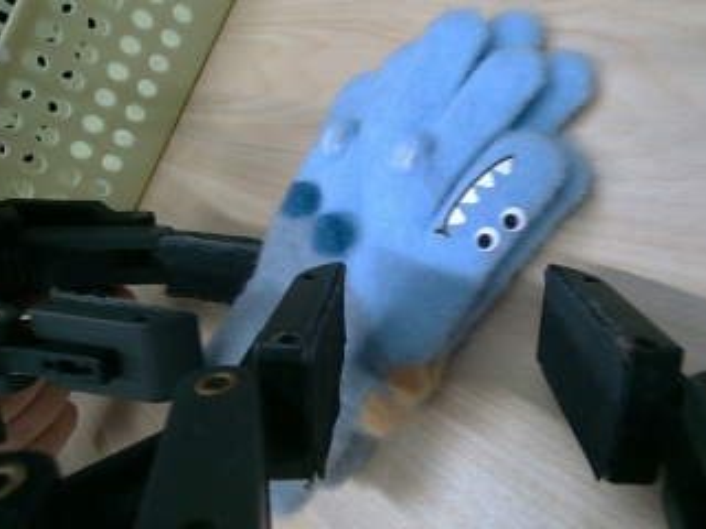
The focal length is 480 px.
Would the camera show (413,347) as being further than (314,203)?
No

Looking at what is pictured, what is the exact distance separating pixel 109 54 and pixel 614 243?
9.99 inches

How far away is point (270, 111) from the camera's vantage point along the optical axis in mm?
218

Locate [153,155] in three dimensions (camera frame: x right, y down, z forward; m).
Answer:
(-0.112, -0.062, 0.282)

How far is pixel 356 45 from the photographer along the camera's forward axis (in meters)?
0.187

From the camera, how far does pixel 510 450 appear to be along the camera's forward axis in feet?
0.342

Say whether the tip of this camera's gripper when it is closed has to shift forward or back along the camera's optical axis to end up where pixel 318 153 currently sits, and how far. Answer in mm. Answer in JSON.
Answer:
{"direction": "forward", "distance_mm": 36}

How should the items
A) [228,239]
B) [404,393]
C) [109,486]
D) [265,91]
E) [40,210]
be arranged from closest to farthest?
[109,486]
[404,393]
[228,239]
[40,210]
[265,91]

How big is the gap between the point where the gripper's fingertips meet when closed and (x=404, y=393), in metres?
0.022

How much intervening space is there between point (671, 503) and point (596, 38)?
107 millimetres

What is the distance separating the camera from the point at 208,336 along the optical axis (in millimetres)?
203

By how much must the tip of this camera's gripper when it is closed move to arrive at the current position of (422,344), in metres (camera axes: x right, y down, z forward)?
(-0.003, 0.010, -0.001)

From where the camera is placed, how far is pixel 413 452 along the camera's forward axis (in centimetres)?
12.1

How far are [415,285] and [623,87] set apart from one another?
68 mm

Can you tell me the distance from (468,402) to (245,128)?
0.553ft

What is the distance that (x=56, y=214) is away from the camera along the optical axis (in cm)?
19.3

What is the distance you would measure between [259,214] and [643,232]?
0.145 metres

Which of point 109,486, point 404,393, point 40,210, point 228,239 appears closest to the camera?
point 109,486

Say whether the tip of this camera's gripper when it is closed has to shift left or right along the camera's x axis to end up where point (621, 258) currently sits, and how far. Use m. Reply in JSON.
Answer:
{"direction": "right", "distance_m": 0.039}

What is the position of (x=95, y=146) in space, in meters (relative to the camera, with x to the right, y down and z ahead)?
(-0.133, -0.062, 0.261)

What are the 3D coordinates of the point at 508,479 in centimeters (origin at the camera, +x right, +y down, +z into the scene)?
(3.5, 4.8, 10.3)

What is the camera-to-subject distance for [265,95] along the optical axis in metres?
0.225

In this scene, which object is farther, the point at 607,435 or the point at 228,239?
the point at 228,239

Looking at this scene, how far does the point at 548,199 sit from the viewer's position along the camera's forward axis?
10.3 cm

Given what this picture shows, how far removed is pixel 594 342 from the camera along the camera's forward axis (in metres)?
0.071

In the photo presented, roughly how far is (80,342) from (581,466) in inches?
4.65

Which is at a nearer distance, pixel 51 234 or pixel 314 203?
pixel 314 203
